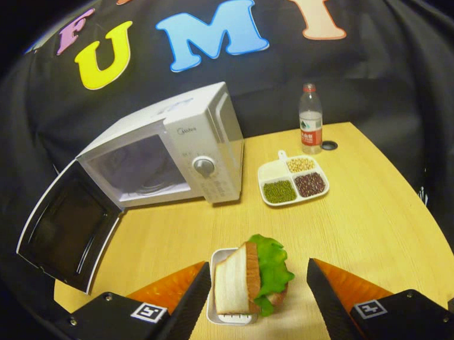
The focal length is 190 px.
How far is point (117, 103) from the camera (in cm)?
51.3
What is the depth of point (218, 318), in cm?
22.7
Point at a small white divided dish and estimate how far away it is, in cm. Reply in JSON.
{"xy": [274, 171], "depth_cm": 47.2}
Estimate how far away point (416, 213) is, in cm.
28.7
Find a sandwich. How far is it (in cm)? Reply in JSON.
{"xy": [252, 275], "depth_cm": 19.4}
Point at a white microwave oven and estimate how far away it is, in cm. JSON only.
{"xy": [155, 170], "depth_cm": 45.8}
